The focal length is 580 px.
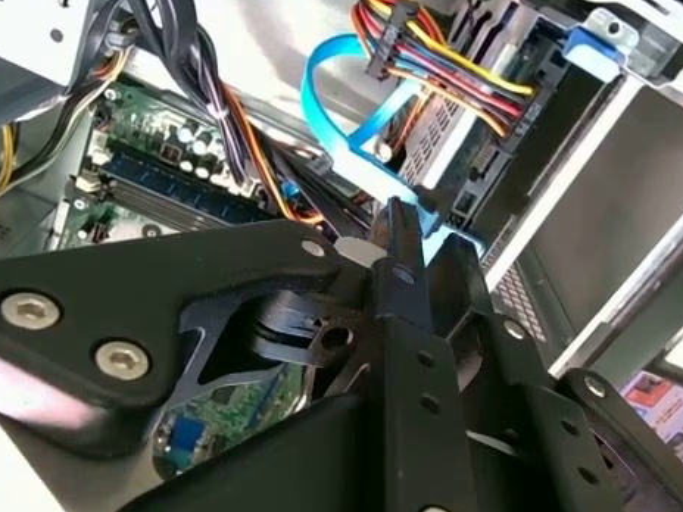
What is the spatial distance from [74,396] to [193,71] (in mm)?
223

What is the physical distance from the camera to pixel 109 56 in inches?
11.82

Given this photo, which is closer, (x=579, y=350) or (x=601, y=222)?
(x=579, y=350)

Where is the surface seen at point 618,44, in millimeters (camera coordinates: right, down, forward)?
(83, -63, 171)

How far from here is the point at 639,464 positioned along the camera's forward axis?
0.318ft

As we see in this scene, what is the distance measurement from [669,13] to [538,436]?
132 millimetres

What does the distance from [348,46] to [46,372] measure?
0.16 m

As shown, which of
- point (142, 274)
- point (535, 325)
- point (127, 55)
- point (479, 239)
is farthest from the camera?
point (127, 55)

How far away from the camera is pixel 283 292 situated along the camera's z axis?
10.5 centimetres

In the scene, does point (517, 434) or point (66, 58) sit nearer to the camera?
point (517, 434)

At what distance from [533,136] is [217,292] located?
13.8 centimetres

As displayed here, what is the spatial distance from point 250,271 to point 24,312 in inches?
1.40

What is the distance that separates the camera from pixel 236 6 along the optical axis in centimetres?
31.9

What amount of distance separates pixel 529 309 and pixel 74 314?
0.781 ft

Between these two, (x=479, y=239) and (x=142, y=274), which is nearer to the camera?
(x=142, y=274)

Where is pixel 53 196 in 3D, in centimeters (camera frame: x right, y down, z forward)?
(-17.6, -3.6, 37.0)

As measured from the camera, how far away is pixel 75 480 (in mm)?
65

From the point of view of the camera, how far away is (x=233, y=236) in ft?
0.35

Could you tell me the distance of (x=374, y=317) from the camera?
0.339ft

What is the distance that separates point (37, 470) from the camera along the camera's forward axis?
6.5 centimetres

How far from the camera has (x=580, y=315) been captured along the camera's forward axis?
0.26 meters

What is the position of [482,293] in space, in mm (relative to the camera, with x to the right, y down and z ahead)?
(33, 9, 133)

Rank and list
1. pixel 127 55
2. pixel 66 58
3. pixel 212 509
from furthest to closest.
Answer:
pixel 127 55 → pixel 66 58 → pixel 212 509
